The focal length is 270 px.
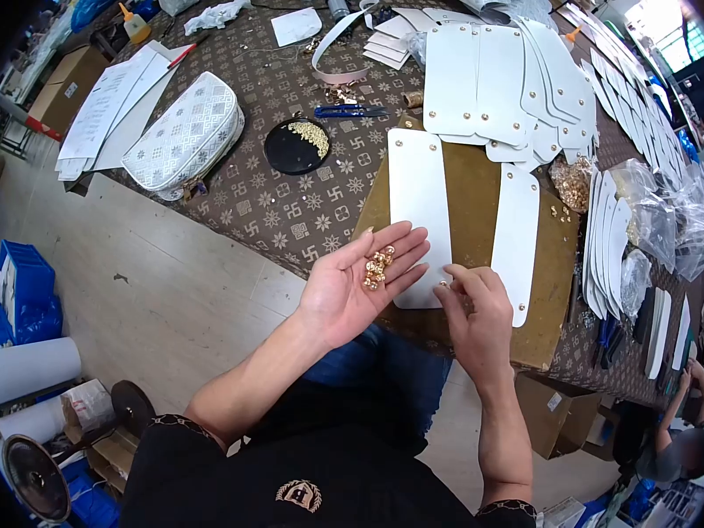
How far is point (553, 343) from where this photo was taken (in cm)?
35.4

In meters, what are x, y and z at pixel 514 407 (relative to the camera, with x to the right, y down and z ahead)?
(0.201, 0.179, 0.258)

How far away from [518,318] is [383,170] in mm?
305

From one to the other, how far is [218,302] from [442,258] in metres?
0.998

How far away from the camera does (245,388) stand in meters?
0.277

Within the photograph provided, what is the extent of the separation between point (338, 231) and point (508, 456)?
1.340 ft

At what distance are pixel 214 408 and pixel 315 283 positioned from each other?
216 mm

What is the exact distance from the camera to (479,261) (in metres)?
0.366

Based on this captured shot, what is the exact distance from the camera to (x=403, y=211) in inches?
14.46

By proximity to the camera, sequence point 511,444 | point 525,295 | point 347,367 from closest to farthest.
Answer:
point 511,444 → point 525,295 → point 347,367

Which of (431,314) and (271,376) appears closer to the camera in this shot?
(271,376)

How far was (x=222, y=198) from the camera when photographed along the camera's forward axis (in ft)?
1.202

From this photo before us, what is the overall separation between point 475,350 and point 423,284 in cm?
11.9

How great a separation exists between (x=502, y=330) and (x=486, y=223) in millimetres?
188

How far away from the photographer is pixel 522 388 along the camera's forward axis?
98.9 cm

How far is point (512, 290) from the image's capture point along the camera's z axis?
35.9 centimetres

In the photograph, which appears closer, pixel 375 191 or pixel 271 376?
pixel 271 376

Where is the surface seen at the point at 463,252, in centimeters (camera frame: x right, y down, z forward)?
(16.2, -1.7, 37.0)

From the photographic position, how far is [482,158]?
38.6cm

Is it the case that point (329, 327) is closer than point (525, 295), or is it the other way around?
point (329, 327)

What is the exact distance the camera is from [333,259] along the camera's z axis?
0.281 meters

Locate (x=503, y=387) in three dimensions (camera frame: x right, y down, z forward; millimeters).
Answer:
(174, 142, 253)

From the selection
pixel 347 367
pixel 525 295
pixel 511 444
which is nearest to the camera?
pixel 511 444
